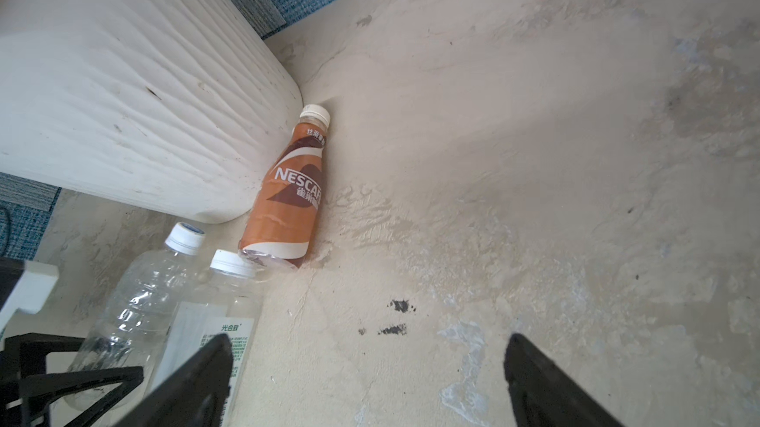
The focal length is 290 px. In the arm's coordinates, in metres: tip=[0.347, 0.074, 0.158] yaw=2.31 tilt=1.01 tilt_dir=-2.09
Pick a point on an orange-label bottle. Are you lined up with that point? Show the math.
Orange-label bottle: pixel (289, 195)
Spot straight below the gripper: (453, 351)
Offset right in the picture ≈ -0.114 m
Offset up in the picture ≈ 0.116 m
Picture right, in the arm's axes = (cos(yaw), sin(yaw)) = (cos(2.31), sin(2.31)) = (-0.674, 0.739)
Picture up, in the arm's axes = (-sin(yaw), cos(yaw)) = (-0.739, -0.674)
Move = offset right × picture right + offset up × picture up = -0.114 × (-0.674, 0.739) + 0.116 × (-0.739, -0.674) = (-0.009, -0.162) m
Goal = tip + move = (0.347, 0.074) + (-0.009, -0.162) = (0.338, -0.088) m
Length of the move = √((-0.009)² + (-0.162)²) = 0.162 m
Lined up (within 0.02 m)? 0.162 ≥ 0.02, so no
